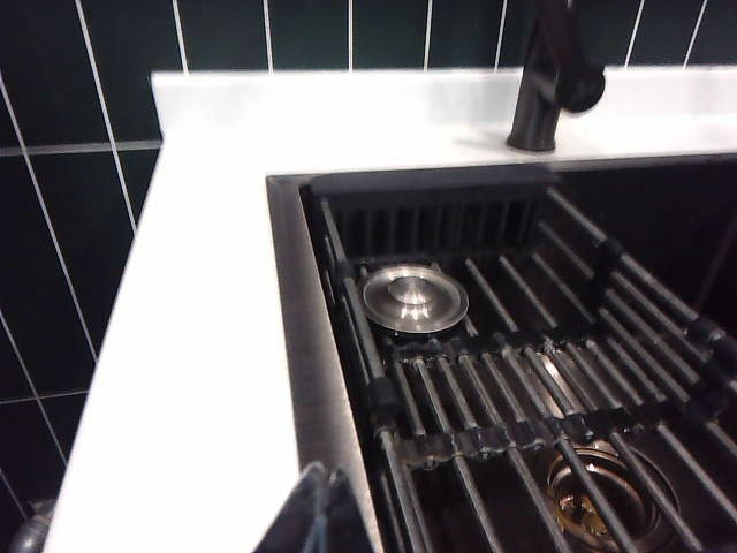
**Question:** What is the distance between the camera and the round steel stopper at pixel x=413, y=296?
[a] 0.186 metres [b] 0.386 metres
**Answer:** [b]

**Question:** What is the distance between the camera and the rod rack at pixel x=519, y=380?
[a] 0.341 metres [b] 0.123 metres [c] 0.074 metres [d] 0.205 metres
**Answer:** [a]

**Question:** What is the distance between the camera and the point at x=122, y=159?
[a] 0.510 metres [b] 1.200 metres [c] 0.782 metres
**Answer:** [a]

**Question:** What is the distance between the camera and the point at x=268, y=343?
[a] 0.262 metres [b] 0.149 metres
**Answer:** [a]

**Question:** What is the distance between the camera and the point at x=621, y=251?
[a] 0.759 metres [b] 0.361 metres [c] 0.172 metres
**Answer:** [b]

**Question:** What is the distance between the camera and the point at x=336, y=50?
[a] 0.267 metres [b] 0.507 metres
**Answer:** [b]

